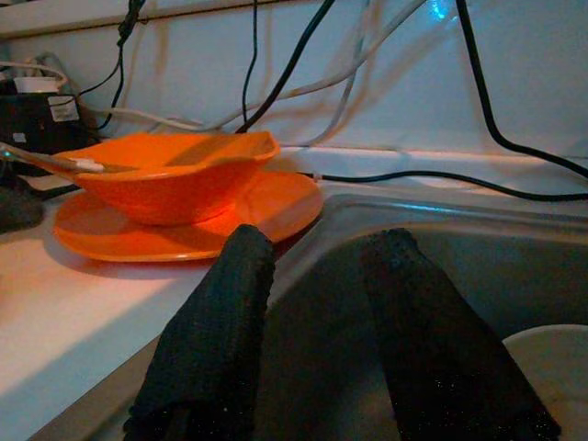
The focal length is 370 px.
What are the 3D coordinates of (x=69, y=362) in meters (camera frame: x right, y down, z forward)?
(-0.104, 0.068, 0.171)

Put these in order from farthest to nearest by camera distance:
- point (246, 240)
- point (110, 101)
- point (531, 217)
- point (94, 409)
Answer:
point (110, 101)
point (531, 217)
point (94, 409)
point (246, 240)

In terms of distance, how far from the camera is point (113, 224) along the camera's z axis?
0.31 m

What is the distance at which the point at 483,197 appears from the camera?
13.82 inches

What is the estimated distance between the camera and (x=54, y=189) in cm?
41.3

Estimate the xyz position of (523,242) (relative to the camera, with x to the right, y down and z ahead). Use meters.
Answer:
(0.186, 0.021, 0.297)

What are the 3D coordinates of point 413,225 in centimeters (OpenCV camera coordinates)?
(10.3, 0.8, 31.6)

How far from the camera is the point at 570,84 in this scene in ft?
1.05

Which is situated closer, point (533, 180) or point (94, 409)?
point (94, 409)

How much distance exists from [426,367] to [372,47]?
1.196 feet

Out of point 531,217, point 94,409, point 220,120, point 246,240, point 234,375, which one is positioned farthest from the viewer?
point 220,120

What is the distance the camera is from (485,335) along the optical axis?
0.07 metres

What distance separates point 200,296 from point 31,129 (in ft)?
1.84

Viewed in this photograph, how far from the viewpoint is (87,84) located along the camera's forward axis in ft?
1.89

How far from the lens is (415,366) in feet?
0.22

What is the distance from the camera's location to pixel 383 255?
0.09 meters

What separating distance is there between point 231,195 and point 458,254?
20.0 centimetres

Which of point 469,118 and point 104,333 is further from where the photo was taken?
point 469,118

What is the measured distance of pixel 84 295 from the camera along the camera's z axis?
0.23 meters

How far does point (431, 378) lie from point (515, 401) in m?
0.01

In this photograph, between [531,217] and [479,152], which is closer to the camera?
[531,217]

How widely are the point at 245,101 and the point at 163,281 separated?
288mm

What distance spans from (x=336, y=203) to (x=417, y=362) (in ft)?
0.82
